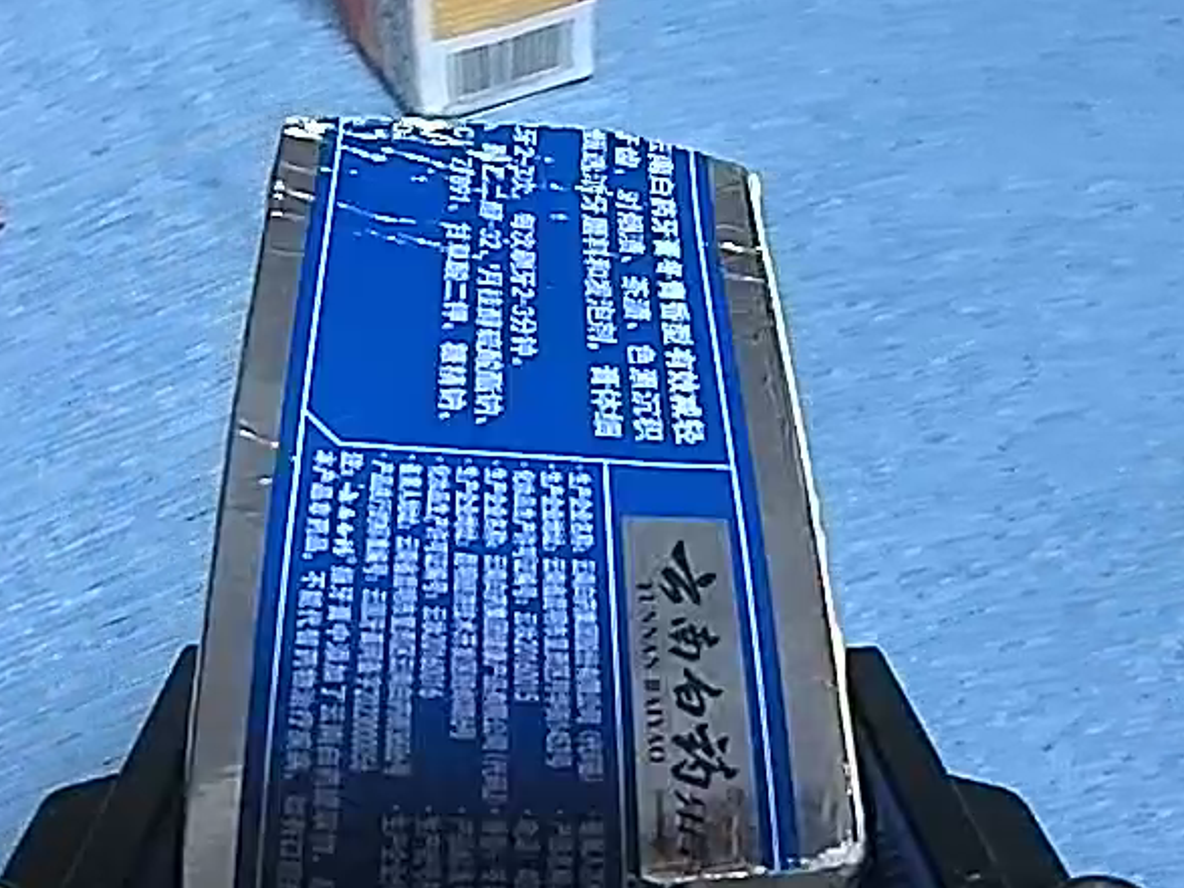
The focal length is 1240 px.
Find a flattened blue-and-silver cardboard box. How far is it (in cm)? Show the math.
Pixel: (511, 529)
Endpoints: (214, 546), (827, 574)
Size in pixels = sqrt((827 - 214)^2 + (574 - 546)^2) = 614 px
Physical size ≈ 5.4 cm
Depth = focal length * physical size / size in pixels = 1240 * 5.4 / 614 = 10.9 cm
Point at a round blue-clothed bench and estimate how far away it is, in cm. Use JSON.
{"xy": [1128, 186], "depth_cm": 27.0}
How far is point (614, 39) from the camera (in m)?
0.307
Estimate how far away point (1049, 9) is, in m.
0.317
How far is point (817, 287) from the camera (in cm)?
25.1
